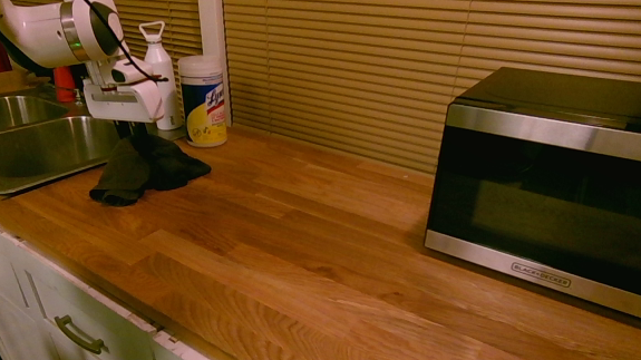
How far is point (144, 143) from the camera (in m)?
0.923
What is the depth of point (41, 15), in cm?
69.8
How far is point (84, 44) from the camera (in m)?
0.714
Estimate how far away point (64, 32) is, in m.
0.701
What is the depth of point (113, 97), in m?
0.876
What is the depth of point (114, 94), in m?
0.869
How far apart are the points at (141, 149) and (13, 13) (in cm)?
32.0
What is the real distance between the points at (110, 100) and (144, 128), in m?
0.081
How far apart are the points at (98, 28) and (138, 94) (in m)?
0.134
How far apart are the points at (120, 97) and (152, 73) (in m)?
0.084
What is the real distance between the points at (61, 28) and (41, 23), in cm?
3.1
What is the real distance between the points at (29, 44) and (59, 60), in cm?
4.7
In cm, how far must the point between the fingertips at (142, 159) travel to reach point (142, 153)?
3.3
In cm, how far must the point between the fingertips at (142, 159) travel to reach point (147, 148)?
3.4
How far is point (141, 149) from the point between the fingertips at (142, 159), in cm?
3.8
